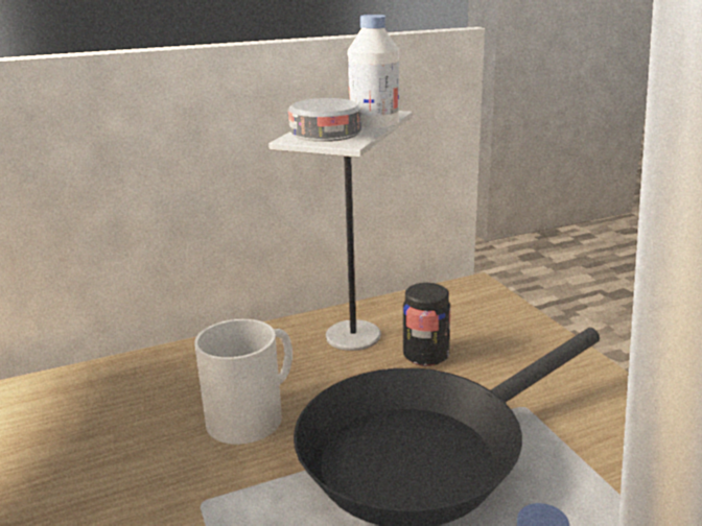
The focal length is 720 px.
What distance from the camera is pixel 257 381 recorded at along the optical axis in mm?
799

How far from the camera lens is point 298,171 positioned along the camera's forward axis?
1.073 m

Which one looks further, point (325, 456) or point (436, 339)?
point (436, 339)

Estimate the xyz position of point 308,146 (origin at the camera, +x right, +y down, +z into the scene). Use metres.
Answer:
(-0.048, -0.132, 0.823)

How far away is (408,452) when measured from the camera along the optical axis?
79.0 cm

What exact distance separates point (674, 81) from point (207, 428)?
0.717 m

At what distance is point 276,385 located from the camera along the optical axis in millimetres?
830

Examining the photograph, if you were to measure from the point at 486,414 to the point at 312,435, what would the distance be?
0.196 meters

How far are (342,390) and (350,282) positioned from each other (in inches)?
7.52

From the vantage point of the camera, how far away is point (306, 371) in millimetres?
956

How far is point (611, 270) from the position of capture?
2.787m

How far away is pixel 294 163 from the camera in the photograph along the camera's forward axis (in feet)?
3.496

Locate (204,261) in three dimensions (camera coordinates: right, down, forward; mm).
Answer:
(-214, -2, 1068)

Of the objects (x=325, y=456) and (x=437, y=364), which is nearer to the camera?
(x=325, y=456)

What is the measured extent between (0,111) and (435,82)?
597mm

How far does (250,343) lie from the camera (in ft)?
2.843
